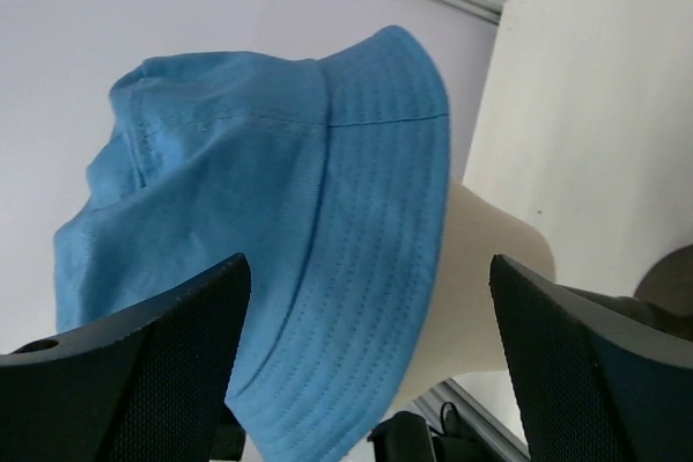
Input: In top-left-origin pixel coordinates, would checking whether the y of the hat exceeds the y of the brim return true?
Output: No.
Input: If the screen darkens row by row starting at the bottom, which of the hat or the brim goes dark first?
Output: The brim.
